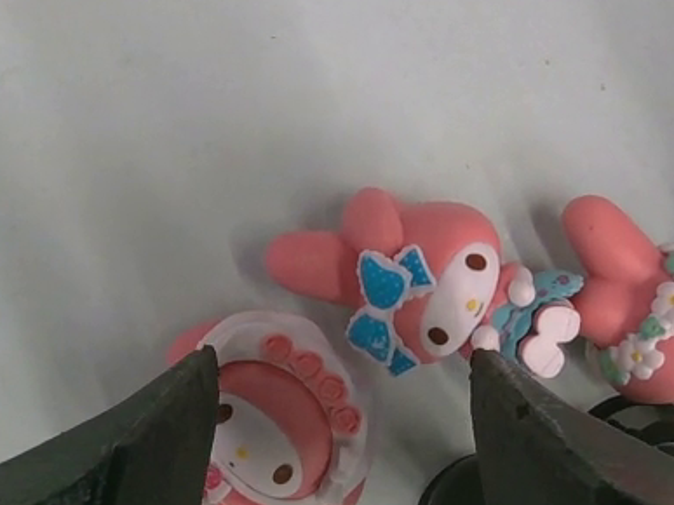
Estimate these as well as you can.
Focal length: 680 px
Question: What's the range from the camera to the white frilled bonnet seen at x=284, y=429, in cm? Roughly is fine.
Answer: Approx. 15 centimetres

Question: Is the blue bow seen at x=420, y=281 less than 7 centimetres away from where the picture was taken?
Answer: No

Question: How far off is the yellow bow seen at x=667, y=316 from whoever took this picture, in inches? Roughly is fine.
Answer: Approx. 7 inches

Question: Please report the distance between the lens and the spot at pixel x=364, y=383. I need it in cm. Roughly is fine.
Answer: Approx. 19 centimetres

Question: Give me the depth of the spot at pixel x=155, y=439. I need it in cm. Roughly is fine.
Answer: Approx. 10 centimetres

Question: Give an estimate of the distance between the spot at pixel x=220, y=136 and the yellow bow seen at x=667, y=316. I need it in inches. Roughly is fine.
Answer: Approx. 5 inches

